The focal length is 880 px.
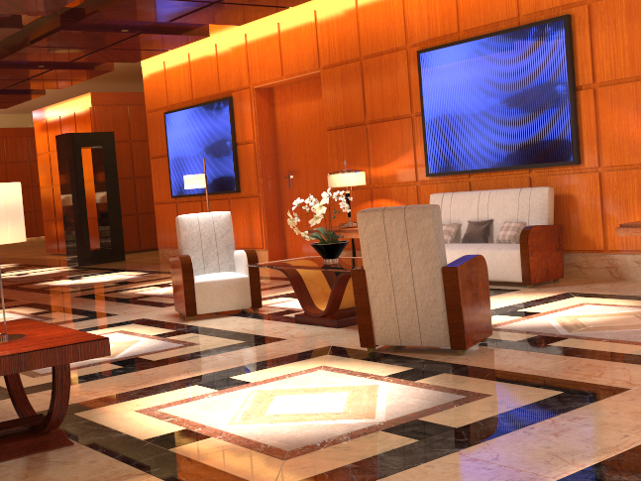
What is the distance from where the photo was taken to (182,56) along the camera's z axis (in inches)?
556

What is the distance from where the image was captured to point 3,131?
1053 inches

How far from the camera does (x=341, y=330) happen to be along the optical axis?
6858 mm

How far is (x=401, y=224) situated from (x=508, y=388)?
1332 millimetres

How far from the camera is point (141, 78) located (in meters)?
21.8

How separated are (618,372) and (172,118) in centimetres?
1078

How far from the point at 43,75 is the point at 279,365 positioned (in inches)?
390

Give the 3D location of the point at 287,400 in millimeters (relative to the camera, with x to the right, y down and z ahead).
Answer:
(-178, 860, 4743)

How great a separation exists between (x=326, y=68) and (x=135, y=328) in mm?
5121

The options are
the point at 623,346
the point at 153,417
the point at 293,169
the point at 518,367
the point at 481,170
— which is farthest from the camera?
the point at 293,169

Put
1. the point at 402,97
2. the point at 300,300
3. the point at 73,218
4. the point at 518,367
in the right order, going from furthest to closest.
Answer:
1. the point at 73,218
2. the point at 402,97
3. the point at 300,300
4. the point at 518,367

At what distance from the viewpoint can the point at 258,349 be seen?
631 centimetres

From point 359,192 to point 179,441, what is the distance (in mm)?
7414

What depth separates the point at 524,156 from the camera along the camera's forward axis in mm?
9186

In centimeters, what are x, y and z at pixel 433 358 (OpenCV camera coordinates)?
(70, 74, 557)

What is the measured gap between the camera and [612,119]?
333 inches

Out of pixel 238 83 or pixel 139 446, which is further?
pixel 238 83

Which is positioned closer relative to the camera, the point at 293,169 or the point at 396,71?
the point at 396,71

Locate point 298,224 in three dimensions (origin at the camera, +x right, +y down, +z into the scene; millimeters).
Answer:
(-323, -233, 12853)

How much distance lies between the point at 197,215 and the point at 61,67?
628 cm

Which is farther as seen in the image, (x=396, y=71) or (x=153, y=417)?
(x=396, y=71)

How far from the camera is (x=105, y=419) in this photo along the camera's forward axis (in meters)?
4.60

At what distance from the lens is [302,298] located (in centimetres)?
740
